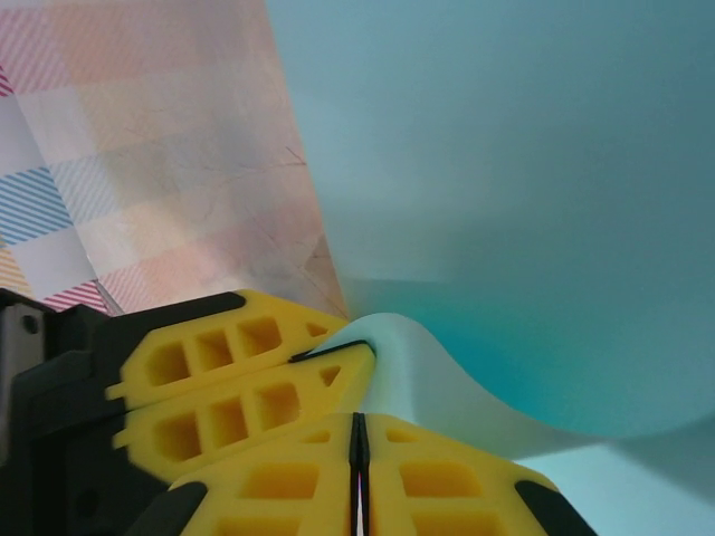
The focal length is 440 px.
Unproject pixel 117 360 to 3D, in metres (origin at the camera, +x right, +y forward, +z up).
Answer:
(-0.058, 0.108, -0.022)

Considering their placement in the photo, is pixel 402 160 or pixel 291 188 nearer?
pixel 402 160

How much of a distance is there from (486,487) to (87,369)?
95mm

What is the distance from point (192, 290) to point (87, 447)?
166mm

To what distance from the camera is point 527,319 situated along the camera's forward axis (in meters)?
0.085

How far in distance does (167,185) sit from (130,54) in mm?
60

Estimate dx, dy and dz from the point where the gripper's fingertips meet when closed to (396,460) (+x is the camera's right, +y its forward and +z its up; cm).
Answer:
(0.5, -2.4, 0.5)

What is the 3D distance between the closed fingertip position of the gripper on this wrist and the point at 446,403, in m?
0.031

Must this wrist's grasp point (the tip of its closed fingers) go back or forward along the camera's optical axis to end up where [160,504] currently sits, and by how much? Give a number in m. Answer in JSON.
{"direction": "back", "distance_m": 0.035}

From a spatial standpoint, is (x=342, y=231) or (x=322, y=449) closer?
(x=322, y=449)

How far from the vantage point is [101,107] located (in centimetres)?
24.6

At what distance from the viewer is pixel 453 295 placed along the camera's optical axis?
0.098m

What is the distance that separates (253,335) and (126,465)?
0.042m

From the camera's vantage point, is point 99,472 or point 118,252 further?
point 118,252

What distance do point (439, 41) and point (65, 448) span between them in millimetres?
119

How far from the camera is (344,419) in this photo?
3.31 inches

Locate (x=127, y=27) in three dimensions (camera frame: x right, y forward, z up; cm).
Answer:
(-8.9, 17.2, 9.6)

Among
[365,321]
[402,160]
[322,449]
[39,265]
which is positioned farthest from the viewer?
[39,265]

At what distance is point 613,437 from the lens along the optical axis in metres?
0.082

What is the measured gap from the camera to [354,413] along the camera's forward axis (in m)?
0.088

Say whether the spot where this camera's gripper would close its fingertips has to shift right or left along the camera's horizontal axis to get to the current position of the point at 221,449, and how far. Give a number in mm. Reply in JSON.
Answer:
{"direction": "left", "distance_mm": 31}

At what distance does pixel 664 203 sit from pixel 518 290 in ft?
0.098

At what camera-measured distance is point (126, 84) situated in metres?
0.200

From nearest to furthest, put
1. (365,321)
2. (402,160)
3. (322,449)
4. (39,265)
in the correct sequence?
(322,449), (402,160), (365,321), (39,265)

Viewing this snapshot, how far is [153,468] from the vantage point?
0.096 m

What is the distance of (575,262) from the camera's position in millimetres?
73

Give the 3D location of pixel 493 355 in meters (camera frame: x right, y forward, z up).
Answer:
(0.031, 0.096, -0.019)
